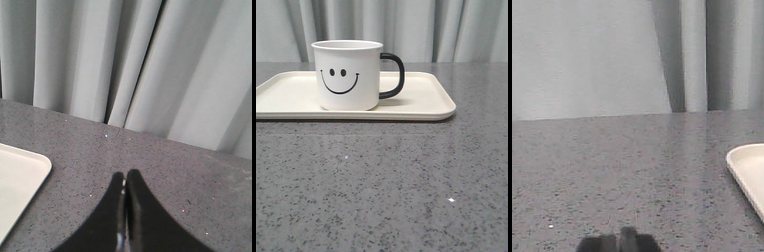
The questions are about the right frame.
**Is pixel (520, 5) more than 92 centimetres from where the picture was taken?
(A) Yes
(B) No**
B

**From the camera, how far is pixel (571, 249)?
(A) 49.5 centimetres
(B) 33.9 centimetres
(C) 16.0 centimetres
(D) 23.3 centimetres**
B

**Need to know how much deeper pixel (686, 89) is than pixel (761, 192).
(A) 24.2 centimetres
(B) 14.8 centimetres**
A

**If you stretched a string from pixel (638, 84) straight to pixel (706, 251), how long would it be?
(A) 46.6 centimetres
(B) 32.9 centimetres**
B

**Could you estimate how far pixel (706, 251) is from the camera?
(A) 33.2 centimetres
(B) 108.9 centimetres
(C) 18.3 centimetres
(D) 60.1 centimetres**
A

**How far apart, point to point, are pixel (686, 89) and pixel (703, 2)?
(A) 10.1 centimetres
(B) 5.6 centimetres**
A

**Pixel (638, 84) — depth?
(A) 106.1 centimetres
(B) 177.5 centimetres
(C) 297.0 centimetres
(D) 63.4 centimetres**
D

